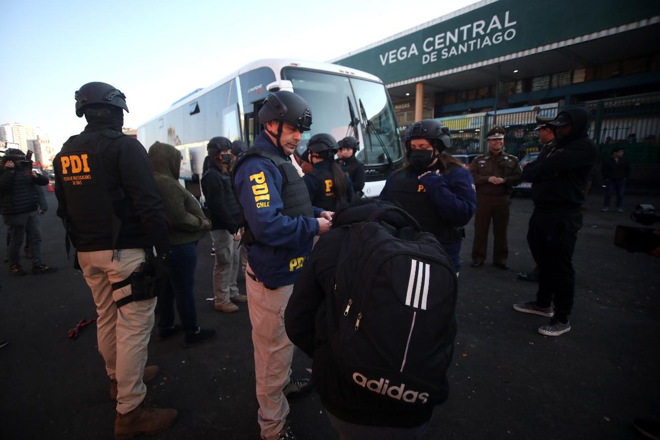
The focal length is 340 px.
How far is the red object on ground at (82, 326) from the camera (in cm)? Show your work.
Opposite edges: (69, 338), (94, 317)
True size ≈ 36.0 cm
Size in pixels = √((94 - 69)² + (338 - 317)²) = 33 px
Depth = focal length × true size / size in pixels = 340 × 36.0 / 33 = 370.9 cm
